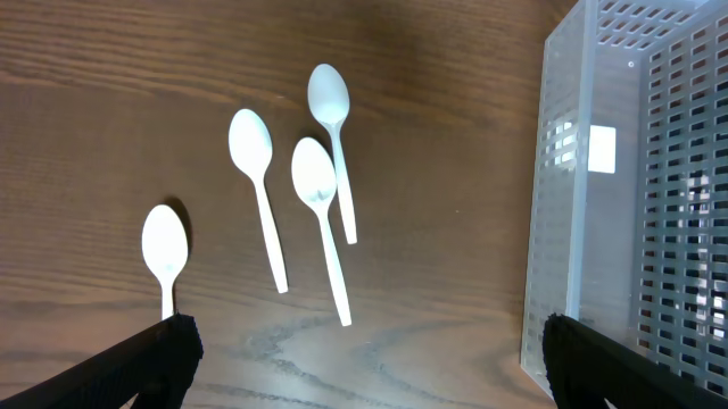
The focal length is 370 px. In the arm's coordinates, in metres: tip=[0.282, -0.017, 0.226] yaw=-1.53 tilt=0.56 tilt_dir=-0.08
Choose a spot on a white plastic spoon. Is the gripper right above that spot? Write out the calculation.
White plastic spoon: at (327, 90)
Where the gripper would land: (344, 270)
Offset right in the picture ≈ -0.019 m
Offset up in the picture ≈ 0.163 m
Picture right, in the arm's axes = (cos(yaw), sin(yaw)) = (cos(-1.53), sin(-1.53)) = (0.041, -0.999)
Picture up, in the arm's axes = (-sin(yaw), cos(yaw)) = (0.999, 0.041)
Move = offset right × picture right + offset up × picture up = -0.019 × (0.041, -0.999) + 0.163 × (0.999, 0.041) = (0.162, 0.026) m
Goal = tip + move = (0.282, -0.017) + (0.162, 0.026) = (0.444, 0.009) m
Length of the move = √(0.162² + 0.026²) = 0.164 m
Lined up (within 0.02 m)? 0.164 ≥ 0.02, so no
